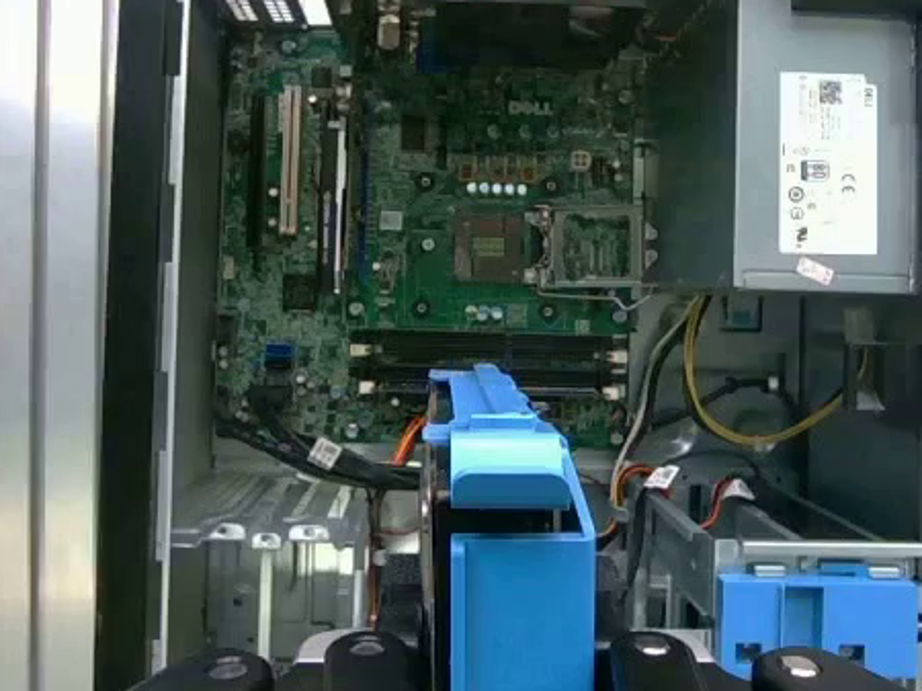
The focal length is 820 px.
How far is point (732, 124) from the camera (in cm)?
35.1
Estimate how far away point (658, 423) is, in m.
0.487
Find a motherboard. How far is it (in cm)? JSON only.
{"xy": [421, 218], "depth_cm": 48.4}
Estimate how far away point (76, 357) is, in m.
0.496
